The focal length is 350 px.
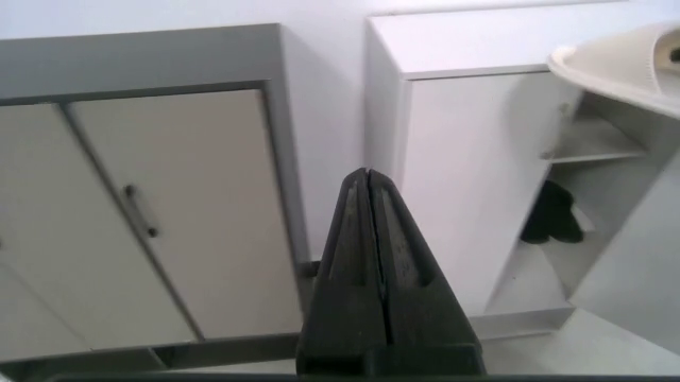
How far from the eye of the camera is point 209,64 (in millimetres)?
512

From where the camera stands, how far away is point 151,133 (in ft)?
1.616

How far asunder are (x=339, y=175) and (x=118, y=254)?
52.5cm

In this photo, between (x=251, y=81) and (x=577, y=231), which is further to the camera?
(x=577, y=231)

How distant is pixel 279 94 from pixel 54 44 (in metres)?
0.419

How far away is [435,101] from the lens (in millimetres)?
495

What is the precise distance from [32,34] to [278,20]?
0.459 m

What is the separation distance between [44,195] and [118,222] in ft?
0.358

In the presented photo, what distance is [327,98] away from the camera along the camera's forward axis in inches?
31.10

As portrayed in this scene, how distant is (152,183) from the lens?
547 millimetres

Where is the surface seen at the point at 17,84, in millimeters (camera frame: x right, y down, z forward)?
(-449, -158, 482)

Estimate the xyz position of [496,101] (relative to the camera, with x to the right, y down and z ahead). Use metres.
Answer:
(0.229, -0.140, 0.506)

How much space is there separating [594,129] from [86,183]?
3.191ft

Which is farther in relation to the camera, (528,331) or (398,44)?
(528,331)

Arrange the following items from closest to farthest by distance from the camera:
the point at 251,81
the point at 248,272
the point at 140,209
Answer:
the point at 251,81 → the point at 140,209 → the point at 248,272

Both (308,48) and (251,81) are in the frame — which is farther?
(308,48)

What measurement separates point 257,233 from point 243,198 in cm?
8.7

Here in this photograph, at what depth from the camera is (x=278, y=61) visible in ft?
1.995

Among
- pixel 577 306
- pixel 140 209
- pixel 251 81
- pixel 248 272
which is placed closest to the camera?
pixel 251 81

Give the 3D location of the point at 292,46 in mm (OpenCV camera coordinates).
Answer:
(-96, -309, 710)

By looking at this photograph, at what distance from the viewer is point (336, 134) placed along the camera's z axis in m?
0.849

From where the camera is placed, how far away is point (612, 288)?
0.820 metres

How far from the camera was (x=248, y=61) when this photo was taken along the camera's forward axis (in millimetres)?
519
